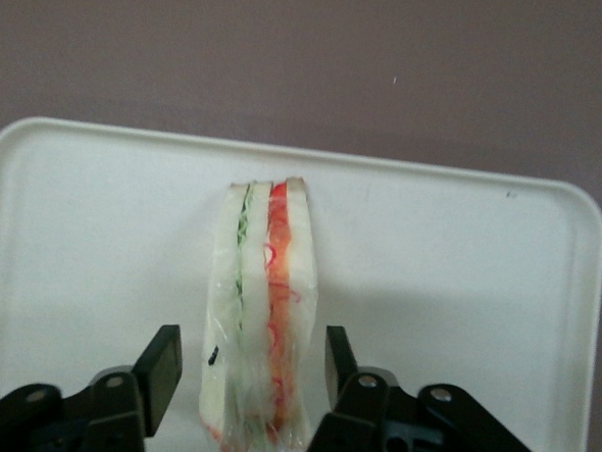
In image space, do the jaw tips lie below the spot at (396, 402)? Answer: no
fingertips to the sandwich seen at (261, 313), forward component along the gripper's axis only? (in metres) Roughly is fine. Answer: roughly 0.03 metres
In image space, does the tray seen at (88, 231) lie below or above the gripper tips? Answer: above
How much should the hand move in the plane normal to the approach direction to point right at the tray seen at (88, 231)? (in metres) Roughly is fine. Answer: left 0.11 metres, up 0.03 metres
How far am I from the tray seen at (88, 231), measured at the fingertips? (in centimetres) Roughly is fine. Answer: roughly 14 centimetres
